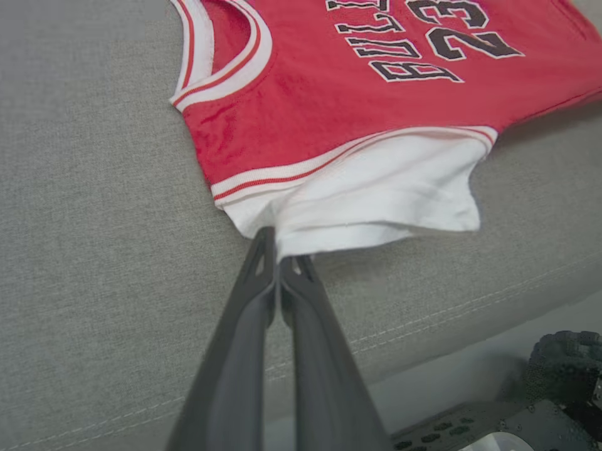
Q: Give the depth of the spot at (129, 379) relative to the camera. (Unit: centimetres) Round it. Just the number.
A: 15
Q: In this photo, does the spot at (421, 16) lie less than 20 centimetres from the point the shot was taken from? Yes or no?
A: No
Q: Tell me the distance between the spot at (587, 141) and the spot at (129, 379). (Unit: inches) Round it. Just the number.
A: 15
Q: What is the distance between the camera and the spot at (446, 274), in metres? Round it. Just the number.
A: 0.21
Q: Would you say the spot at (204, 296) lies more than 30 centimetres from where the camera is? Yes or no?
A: No
